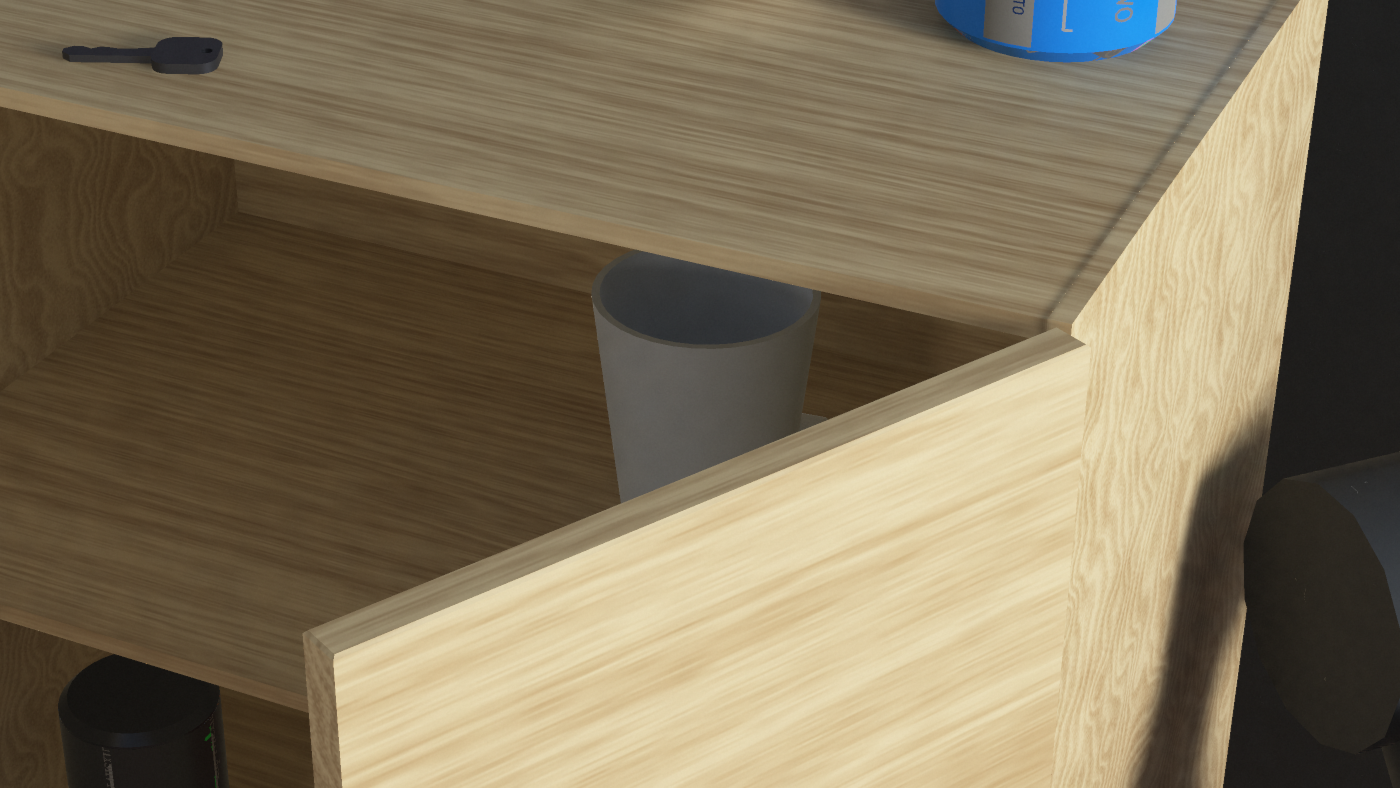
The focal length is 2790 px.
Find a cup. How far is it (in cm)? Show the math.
Location: (697, 385)
Edge pixels: (603, 379), (811, 350)
Size in the image = sqrt((811 - 603)^2 + (379 - 350)^2) = 210 px
Actual size ≈ 7.7 cm
Distance from the camera = focal length * actual size / size in the image = 2790 * 7.7 / 210 = 102.3 cm
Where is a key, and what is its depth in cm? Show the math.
Location: (159, 56)
Edge pixels: (63, 55), (222, 55)
Size in the image = 222 - 63 = 159 px
Actual size ≈ 5.3 cm
Distance from the camera = focal length * actual size / size in the image = 2790 * 5.3 / 159 = 93.0 cm
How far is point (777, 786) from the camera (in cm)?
77.5
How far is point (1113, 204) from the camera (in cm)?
85.4
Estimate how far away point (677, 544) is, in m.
0.708
